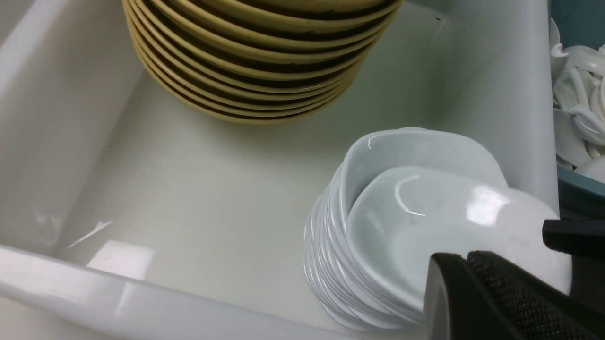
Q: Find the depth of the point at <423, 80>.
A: ~52.4 cm
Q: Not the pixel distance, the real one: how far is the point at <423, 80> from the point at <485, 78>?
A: ~9.8 cm
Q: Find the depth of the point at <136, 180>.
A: ~41.2 cm
